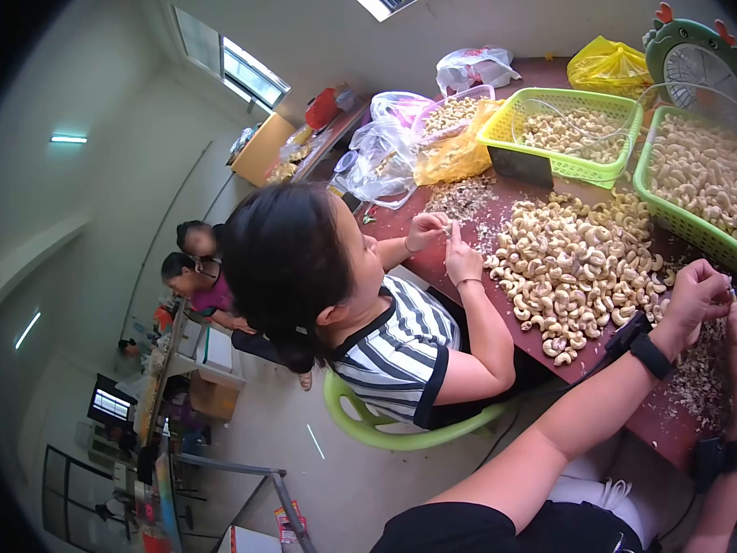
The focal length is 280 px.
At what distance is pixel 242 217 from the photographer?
0.28 meters

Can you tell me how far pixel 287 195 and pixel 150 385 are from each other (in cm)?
312.4

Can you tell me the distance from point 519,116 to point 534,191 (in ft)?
0.80

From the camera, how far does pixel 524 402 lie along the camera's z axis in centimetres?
40.5

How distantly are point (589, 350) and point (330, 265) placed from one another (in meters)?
0.35

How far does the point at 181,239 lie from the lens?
1257 millimetres

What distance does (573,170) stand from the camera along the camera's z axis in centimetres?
38.7

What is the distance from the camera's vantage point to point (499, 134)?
540 millimetres

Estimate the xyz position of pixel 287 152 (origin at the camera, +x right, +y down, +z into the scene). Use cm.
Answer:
(-64.0, -95.5, 199.0)

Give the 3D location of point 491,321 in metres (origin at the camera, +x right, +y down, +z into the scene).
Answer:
(0.178, 0.065, 0.381)

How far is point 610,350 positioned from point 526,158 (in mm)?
462

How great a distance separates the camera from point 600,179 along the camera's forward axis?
1.112 feet

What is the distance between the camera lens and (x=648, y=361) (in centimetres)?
17.7

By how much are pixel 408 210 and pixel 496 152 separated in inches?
10.65

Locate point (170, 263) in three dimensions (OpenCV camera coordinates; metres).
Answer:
(-1.144, -0.088, 1.343)

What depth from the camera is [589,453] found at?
275 mm

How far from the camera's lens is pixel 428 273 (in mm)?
563

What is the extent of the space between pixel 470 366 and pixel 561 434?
0.557 feet
